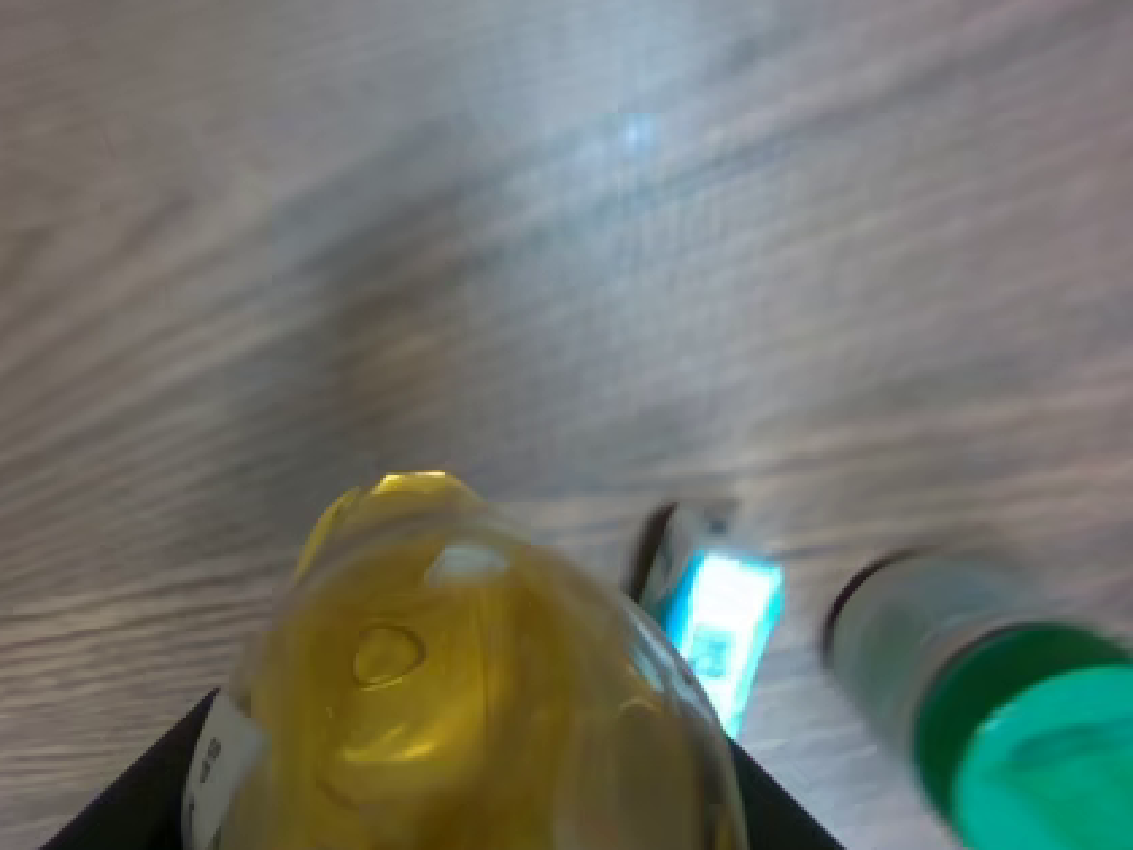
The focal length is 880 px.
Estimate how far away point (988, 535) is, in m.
0.284
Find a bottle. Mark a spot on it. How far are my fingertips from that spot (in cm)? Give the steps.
Where the fingertips would meet: pixel (439, 738), depth ≈ 9.5 cm
Bottle: pixel (1072, 754), depth ≈ 20.9 cm
Forward = object depth − fingertip depth = 20.9 − 9.5 = 11.4 cm
Right of the fingertips ≈ 15.2 cm
Down from the fingertips ≈ 4.5 cm
Distance = √(forward² + right² + down²) = √(11.4² + 15.2² + 4.5²) = 19.5 cm
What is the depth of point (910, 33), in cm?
25.6
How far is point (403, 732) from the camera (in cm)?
5.7
